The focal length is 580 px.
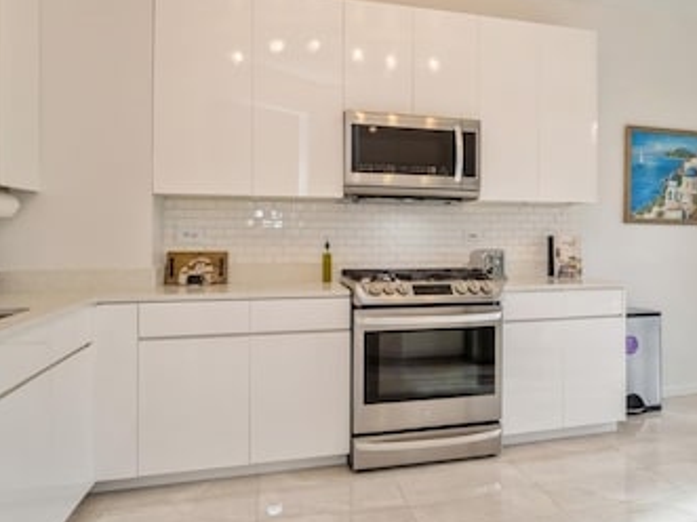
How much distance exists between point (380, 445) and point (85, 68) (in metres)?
2.35

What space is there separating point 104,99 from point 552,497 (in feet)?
9.41

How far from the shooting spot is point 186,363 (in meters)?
2.90

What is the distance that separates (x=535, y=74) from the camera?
3.36 metres

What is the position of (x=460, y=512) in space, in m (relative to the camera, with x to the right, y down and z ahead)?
(0.50, 1.08, 2.47)

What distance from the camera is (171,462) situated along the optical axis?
2.92m

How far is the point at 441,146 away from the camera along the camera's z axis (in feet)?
10.5

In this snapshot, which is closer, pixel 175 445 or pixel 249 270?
pixel 175 445

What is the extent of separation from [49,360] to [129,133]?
49.4 inches

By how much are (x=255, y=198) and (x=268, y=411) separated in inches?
46.3

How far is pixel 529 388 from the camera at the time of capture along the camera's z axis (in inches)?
124

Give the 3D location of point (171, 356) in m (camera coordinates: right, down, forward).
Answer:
(-0.77, 0.43, 2.90)

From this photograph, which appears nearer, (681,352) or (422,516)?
(422,516)

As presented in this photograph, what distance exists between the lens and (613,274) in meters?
3.87

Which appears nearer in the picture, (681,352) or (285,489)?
(285,489)

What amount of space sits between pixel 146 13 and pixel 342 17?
37.9 inches

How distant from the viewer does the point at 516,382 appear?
3.15 meters

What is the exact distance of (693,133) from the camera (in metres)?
3.88

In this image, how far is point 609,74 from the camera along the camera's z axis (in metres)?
3.78

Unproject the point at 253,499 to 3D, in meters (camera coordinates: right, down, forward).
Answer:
(-0.39, 1.07, 2.77)

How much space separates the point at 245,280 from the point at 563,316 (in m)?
1.83

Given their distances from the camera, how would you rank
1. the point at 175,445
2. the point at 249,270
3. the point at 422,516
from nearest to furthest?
the point at 422,516, the point at 175,445, the point at 249,270

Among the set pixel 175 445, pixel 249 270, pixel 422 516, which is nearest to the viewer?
pixel 422 516
